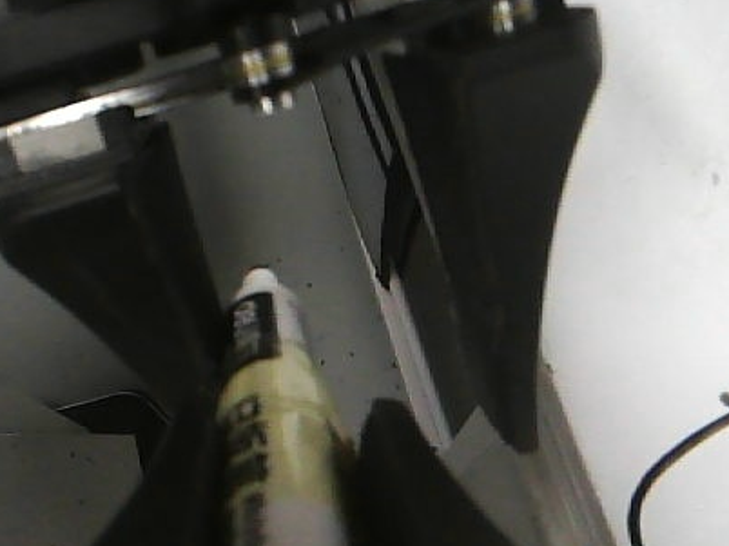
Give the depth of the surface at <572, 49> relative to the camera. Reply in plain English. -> Maybe 14.2 centimeters.
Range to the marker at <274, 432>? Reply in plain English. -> Looks like 10.2 centimeters.
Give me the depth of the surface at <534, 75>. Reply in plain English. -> Around 14.3 centimeters.
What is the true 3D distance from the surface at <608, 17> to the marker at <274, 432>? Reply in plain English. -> I get 21.1 centimeters.
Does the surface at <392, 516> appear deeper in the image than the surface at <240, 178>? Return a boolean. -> false
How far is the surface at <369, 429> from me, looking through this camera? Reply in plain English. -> It's roughly 10.5 centimeters from the lens.
